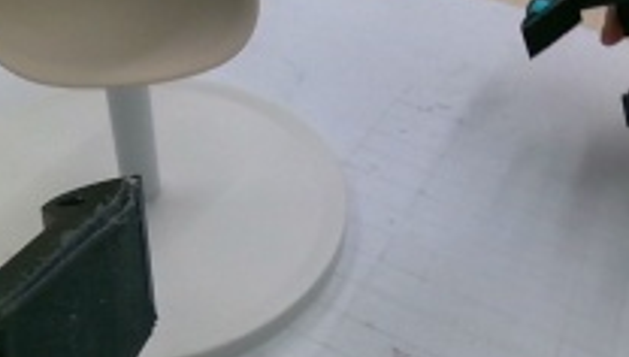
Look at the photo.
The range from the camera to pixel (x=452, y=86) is forty-seven centimetres.
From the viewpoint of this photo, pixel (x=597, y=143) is forty-three centimetres away.
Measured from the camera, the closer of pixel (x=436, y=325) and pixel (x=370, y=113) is pixel (x=436, y=325).
